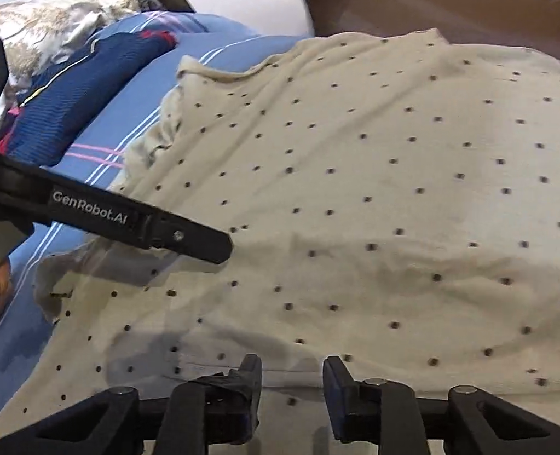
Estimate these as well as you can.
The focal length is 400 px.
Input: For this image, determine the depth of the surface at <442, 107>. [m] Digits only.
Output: 0.280
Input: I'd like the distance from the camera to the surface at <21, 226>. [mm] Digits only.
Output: 175
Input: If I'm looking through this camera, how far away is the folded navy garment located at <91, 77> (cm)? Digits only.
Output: 51.2
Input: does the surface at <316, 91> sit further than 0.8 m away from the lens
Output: No.
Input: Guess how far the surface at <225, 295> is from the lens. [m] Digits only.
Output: 0.227
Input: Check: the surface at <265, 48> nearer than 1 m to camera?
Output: Yes.
